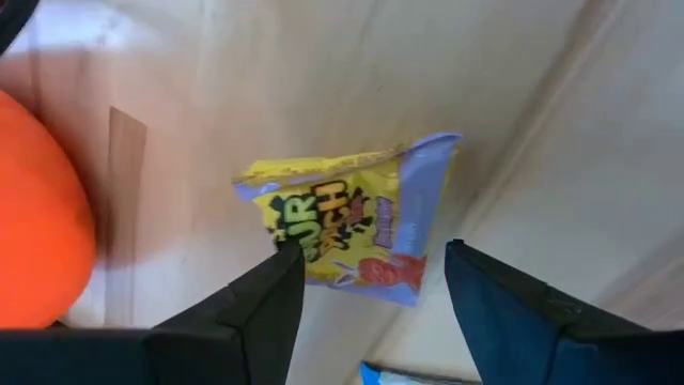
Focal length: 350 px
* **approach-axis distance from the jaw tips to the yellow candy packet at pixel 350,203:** 0.8 cm
